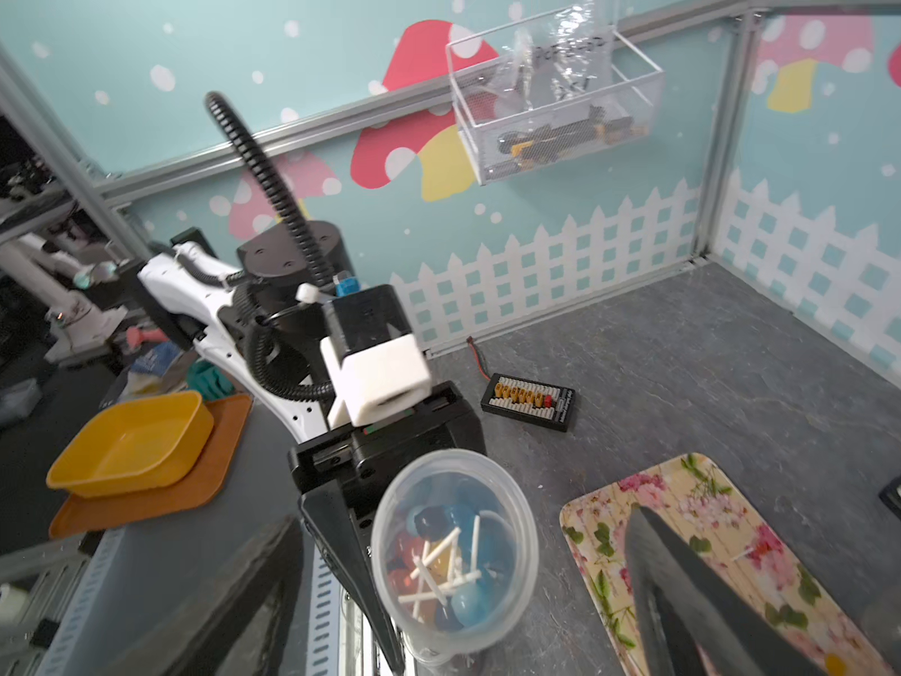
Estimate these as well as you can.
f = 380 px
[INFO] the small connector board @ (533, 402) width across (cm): 7
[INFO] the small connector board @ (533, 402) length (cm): 14
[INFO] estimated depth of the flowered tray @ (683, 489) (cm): 48
